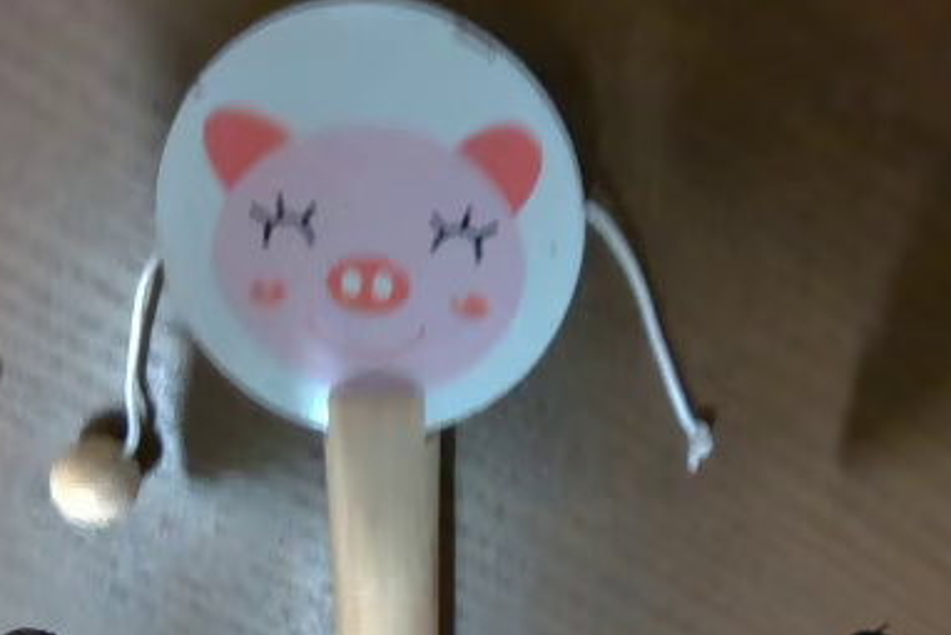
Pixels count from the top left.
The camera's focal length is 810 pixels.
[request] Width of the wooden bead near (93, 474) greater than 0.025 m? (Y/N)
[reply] N
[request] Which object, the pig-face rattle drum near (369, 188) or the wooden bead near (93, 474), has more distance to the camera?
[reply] The wooden bead
